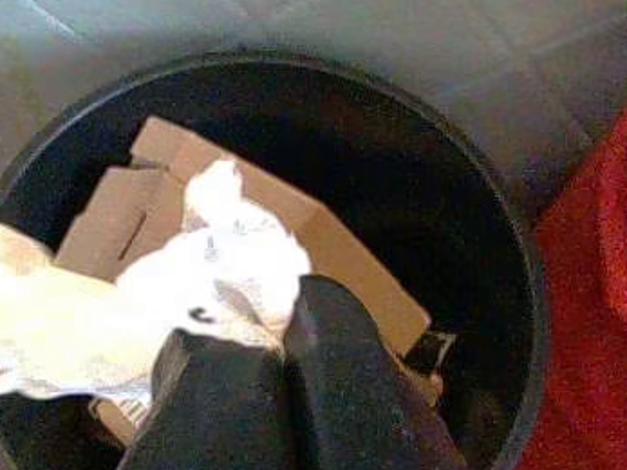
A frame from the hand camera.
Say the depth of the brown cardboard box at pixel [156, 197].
In this image, the depth of the brown cardboard box at pixel [156, 197] is roughly 479mm.
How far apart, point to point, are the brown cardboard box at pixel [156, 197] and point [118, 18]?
A string stretched from the brown cardboard box at pixel [156, 197] to point [118, 18] would measure 117mm.
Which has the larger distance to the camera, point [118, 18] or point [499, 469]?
Between point [118, 18] and point [499, 469], the more distant from the lens is point [118, 18].
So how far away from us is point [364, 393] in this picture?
Point [364, 393] appears at a camera distance of 68mm.
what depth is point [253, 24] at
Measured from the camera, point [253, 24] is 452mm away.
